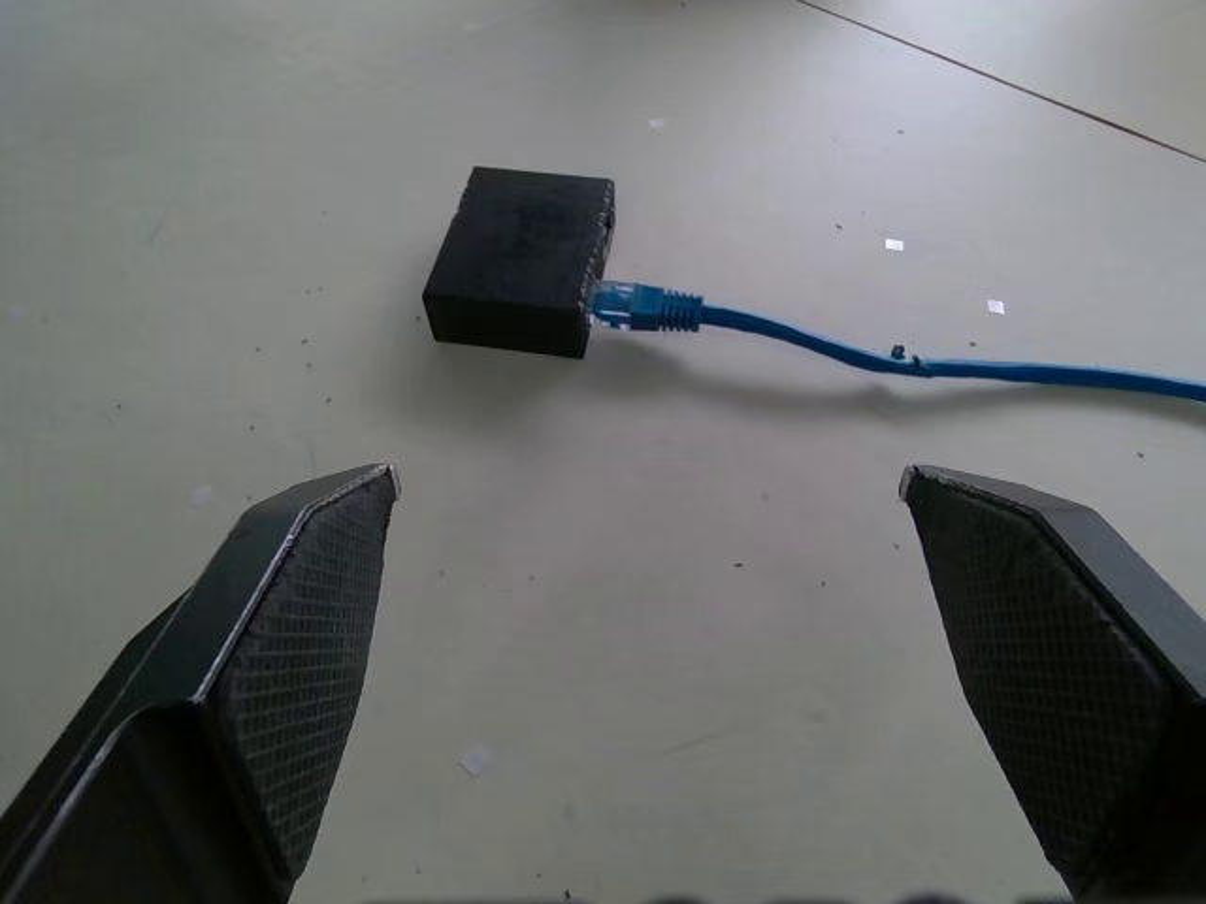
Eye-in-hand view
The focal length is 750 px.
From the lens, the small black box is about 20.9 cm away.
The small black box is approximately 4.6 cm in width.
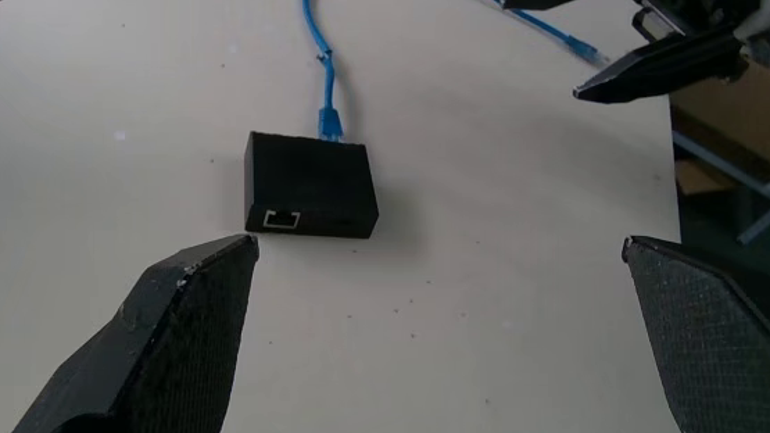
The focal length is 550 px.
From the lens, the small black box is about 23.7 cm away.
